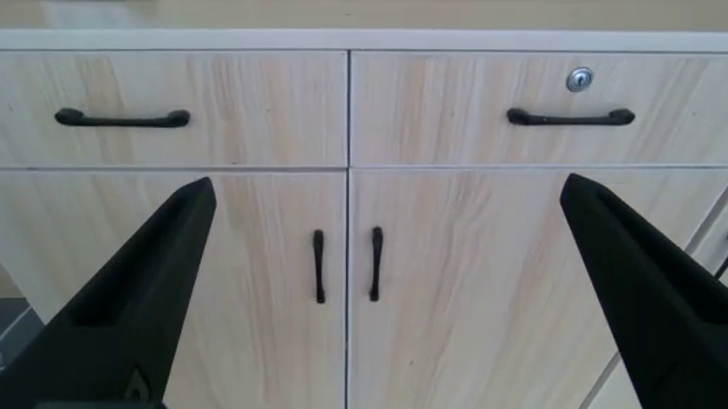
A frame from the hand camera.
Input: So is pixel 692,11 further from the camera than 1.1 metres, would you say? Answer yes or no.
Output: no
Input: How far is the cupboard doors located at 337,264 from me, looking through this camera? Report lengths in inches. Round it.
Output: 23
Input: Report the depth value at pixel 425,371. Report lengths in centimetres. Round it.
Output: 77
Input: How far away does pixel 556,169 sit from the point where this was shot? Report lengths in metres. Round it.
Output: 0.51
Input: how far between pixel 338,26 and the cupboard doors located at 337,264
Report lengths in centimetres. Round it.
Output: 31
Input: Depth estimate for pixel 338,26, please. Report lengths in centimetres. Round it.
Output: 40
